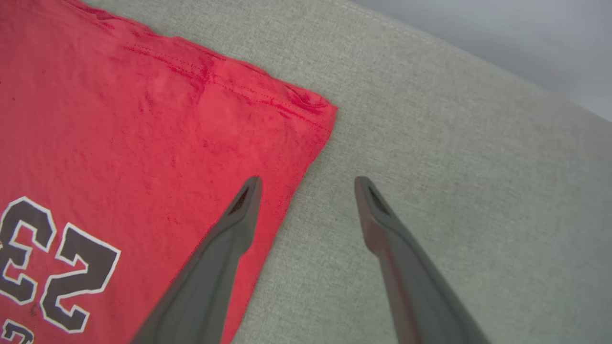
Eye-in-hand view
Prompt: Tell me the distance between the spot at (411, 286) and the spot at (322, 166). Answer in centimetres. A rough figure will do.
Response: 10 centimetres

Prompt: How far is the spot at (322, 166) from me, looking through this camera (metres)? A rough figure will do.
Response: 0.16 metres

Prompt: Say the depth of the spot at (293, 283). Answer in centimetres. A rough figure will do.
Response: 16 centimetres

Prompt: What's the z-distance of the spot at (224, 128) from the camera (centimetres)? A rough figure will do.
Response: 16 centimetres

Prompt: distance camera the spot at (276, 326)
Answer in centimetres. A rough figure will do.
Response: 17 centimetres

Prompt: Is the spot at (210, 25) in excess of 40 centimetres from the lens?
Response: no

